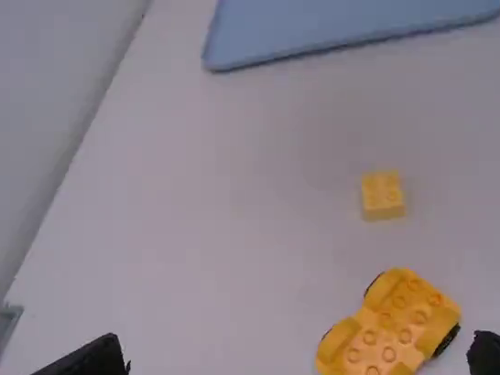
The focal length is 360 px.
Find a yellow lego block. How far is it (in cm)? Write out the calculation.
Pixel: (371, 356)
Edges: (355, 315), (418, 368)
Apparent size = √((418 - 355)² + (368 - 315)²) = 82 px
Physical size ≈ 5.0 cm
Distance = focal length × physical size / apparent size = 360 × 5.0 / 82 = 22.0 cm
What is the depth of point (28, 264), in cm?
38.7
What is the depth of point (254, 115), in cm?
41.7
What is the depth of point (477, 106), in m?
0.342
